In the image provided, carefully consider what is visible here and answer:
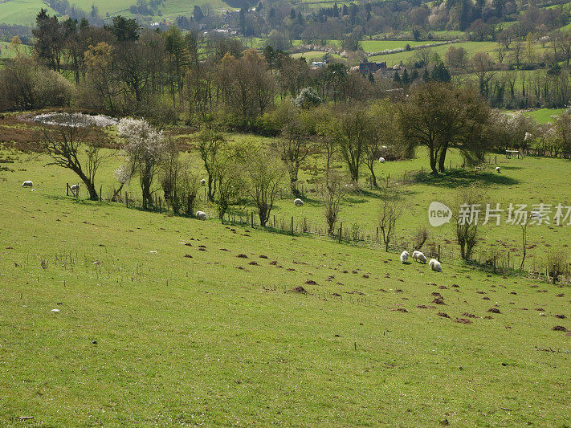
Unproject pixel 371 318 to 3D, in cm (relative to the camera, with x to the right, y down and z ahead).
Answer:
(456, 554, 2344)

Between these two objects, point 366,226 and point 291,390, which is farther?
point 366,226

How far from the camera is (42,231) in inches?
1154

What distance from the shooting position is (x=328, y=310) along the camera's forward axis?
77.8 feet

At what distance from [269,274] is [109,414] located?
1899 cm

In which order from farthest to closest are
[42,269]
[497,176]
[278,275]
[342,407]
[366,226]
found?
[497,176], [366,226], [278,275], [42,269], [342,407]

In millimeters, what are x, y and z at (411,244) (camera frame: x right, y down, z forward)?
(13198, 3196, 46231)

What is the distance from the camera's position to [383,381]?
16066mm

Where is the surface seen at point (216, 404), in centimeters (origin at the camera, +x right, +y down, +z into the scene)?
(-202, 555, 1288)

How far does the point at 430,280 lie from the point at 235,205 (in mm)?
26744

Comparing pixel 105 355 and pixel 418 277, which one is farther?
pixel 418 277

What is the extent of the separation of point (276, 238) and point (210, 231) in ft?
21.3

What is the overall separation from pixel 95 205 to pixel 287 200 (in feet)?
88.1

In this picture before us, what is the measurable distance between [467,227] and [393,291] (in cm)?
1594

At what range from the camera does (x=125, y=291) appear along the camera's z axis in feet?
68.8

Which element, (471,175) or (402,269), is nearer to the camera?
(402,269)

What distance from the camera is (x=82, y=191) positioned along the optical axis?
54664 mm

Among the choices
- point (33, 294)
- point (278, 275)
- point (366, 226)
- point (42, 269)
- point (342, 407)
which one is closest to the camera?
point (342, 407)

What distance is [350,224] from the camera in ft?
172

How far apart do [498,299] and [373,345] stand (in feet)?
54.9

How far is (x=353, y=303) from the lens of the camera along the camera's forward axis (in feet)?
85.4

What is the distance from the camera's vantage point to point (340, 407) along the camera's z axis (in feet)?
45.2

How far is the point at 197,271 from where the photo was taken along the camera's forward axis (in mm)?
27136
